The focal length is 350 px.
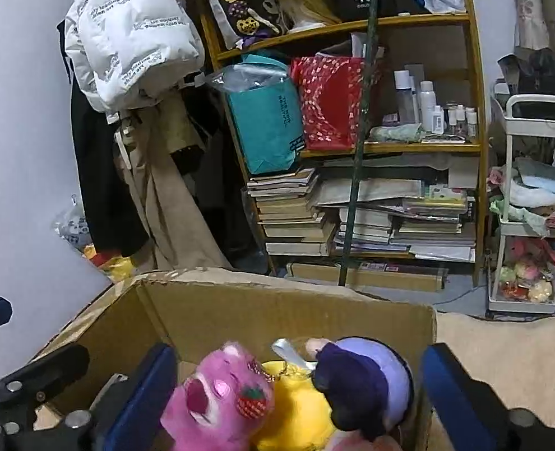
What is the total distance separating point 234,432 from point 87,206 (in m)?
1.004

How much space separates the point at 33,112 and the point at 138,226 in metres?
0.575

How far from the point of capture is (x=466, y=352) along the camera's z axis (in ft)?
0.888

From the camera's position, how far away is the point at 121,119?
0.893 m

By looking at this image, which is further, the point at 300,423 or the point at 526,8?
the point at 526,8

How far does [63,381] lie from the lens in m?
0.126

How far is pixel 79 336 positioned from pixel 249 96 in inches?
28.80

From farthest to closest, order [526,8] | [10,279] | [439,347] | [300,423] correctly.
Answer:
[10,279] → [526,8] → [300,423] → [439,347]

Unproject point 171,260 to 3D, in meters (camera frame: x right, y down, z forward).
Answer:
(-0.363, 0.115, 1.147)

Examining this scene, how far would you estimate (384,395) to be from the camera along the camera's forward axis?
0.150 m

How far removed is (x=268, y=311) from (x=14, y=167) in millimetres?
1122

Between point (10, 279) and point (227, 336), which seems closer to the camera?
point (227, 336)

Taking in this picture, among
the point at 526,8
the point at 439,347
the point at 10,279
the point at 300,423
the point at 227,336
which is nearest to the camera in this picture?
the point at 439,347

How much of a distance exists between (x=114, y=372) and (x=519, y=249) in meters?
0.967

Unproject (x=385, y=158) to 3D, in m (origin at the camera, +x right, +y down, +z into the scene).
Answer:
(0.293, -0.186, 0.903)

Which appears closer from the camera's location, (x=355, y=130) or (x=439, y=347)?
(x=439, y=347)

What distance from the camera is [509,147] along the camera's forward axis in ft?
1.830

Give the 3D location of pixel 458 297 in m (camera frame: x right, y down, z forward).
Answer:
(0.512, 0.197, 0.869)

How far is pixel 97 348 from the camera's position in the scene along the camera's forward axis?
23.9 cm

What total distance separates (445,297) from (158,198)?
919mm

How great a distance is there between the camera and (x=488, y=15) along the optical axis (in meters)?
0.732

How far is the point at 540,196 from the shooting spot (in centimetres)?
58.9

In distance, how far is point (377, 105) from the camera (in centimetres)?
87.8
